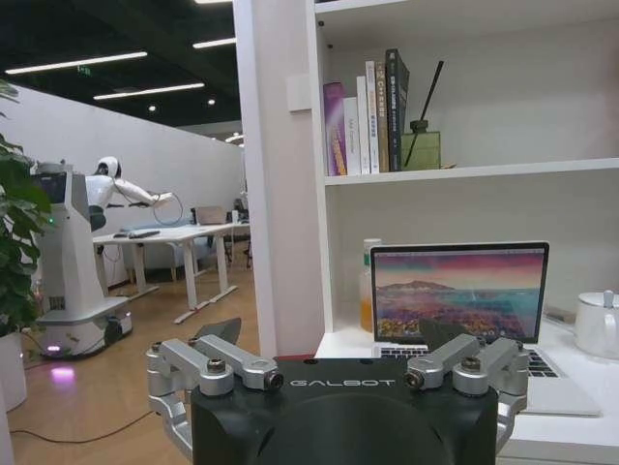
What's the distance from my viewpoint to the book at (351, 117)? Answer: Around 83.8 cm.
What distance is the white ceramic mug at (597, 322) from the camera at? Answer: The camera is 66.2 cm from the white ceramic mug at (597, 322).
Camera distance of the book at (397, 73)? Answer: The book at (397, 73) sits about 80.9 cm away.
